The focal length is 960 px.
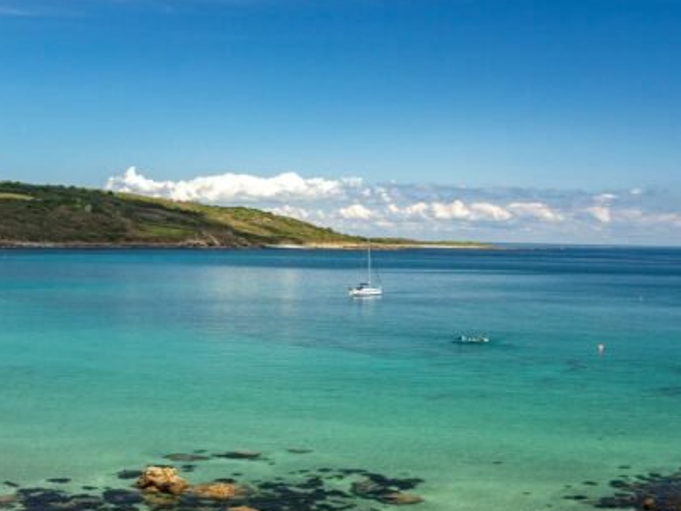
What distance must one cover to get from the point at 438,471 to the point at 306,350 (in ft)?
114

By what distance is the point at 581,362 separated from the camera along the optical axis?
198ft

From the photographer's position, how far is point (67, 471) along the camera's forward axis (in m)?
31.2

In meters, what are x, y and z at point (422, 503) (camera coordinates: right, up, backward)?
(2.40, -7.30, -27.72)

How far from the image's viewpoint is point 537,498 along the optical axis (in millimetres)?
28160

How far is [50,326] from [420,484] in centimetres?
5460

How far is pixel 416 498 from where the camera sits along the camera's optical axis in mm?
28228

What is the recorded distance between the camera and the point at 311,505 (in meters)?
27.5

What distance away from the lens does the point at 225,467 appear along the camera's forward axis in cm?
3209

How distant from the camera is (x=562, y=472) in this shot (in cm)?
3131

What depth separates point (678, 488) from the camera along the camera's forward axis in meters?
29.5

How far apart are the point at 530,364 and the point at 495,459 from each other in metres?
26.8

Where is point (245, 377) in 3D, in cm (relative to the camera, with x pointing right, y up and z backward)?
(-517, -682, -5265)

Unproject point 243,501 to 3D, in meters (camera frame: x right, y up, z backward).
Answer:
(-2.79, -7.22, -27.74)

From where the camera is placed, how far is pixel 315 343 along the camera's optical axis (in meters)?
69.9

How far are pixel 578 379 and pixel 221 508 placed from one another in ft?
102
